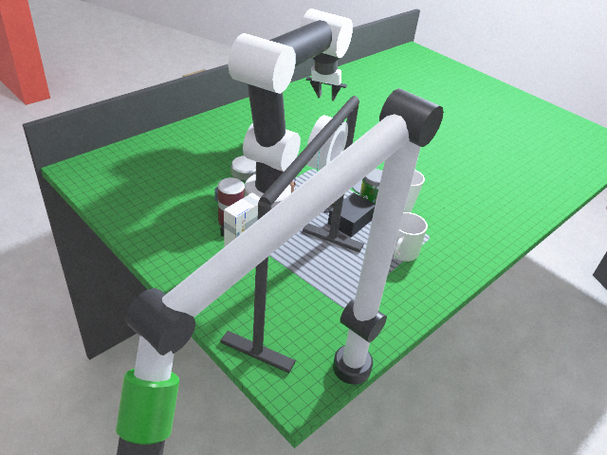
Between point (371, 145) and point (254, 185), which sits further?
point (254, 185)

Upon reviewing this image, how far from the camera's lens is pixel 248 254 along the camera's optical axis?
70.8 cm

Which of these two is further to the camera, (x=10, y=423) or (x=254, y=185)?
(x=10, y=423)

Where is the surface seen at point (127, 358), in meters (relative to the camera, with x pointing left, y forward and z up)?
(0.680, 2.162, -0.508)

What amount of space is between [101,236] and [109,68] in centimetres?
295.3

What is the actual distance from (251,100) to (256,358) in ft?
1.927

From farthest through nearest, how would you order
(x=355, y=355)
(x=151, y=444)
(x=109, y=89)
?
1. (x=109, y=89)
2. (x=355, y=355)
3. (x=151, y=444)

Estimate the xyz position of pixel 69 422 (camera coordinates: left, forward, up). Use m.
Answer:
(0.814, 1.947, -0.678)

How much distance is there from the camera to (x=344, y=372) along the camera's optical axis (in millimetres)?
1102

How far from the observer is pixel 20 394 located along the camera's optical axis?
2.010 meters

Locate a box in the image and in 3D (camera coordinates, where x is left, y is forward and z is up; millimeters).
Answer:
(354, 214), at (-132, 1451, 33)

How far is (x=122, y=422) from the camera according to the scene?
27.12 inches

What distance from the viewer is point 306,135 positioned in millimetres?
1825

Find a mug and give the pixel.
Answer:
(409, 242)

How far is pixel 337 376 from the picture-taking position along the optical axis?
1.126 metres

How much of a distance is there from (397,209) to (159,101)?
112.3 cm

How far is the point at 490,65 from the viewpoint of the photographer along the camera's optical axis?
358.8cm

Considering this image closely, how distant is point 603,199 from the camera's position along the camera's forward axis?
325.2cm

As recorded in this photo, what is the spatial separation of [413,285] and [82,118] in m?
1.021
